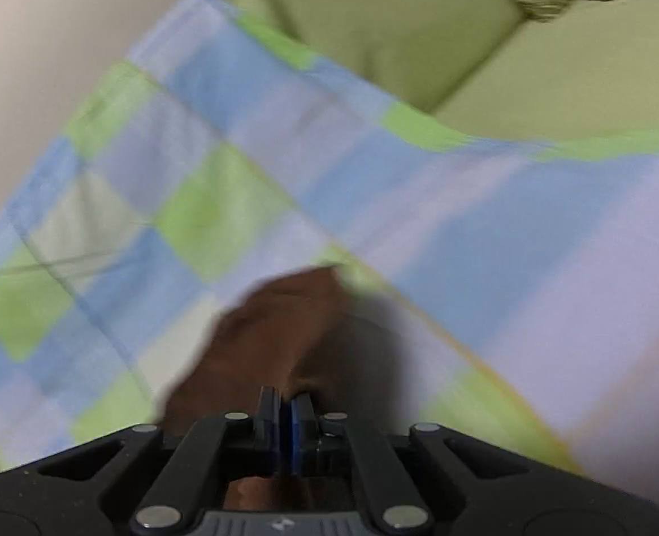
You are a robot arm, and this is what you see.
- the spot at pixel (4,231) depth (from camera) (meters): 0.55
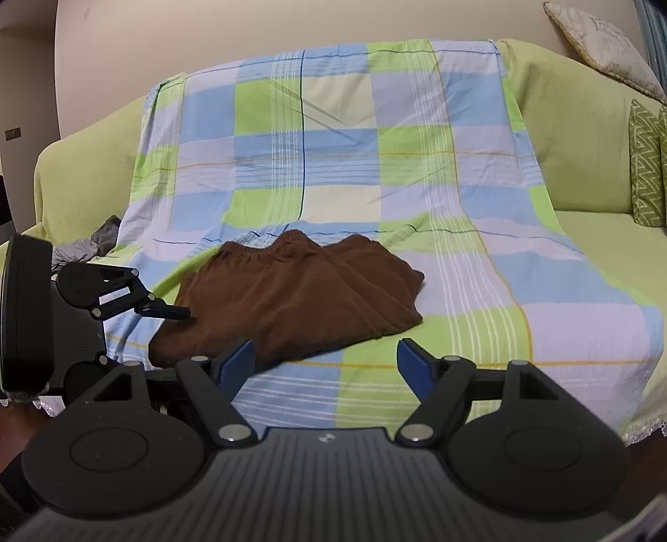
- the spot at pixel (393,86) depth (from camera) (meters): 0.61
